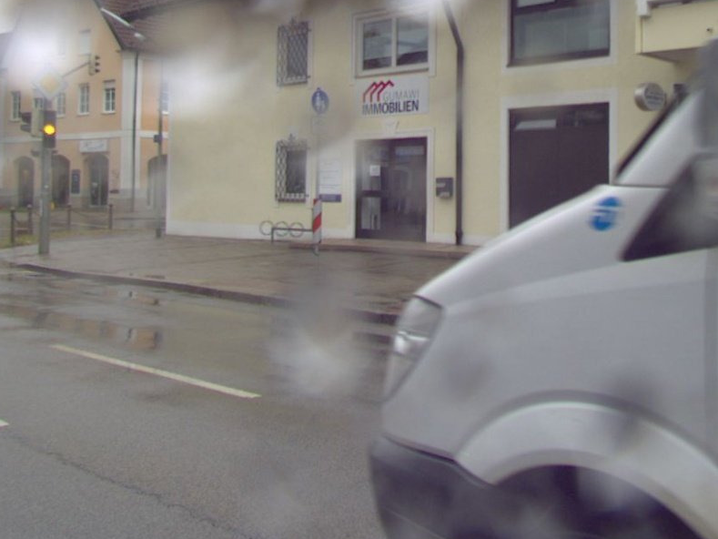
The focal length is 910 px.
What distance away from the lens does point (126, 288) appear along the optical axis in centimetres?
1461

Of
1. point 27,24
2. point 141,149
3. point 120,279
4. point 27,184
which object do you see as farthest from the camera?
point 27,184

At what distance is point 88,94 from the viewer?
155 ft

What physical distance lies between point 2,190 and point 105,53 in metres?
12.0

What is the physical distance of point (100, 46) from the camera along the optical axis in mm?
46607

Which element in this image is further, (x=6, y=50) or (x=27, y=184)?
(x=27, y=184)

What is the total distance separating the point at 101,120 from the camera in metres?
46.7

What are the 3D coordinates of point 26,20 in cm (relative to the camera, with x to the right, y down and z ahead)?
(-1860, -1377, 5107)

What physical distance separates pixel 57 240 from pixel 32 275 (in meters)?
9.59

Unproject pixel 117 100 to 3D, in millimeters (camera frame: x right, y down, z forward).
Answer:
(-12004, -8369, 45730)

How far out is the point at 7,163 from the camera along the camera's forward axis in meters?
52.7

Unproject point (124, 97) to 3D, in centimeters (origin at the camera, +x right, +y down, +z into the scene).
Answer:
(-1157, -844, 4538)

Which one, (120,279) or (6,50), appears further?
(6,50)

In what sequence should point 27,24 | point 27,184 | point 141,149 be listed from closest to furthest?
point 141,149 < point 27,24 < point 27,184

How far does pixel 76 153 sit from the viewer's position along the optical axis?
158ft

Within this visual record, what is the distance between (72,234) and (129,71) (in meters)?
20.3

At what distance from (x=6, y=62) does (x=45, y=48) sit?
397 centimetres

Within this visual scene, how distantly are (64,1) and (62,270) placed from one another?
1425 inches

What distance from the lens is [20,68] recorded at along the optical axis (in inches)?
2034

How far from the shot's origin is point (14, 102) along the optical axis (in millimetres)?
52657

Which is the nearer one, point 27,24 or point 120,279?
point 120,279

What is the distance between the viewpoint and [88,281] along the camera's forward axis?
50.4ft

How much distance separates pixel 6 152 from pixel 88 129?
319 inches
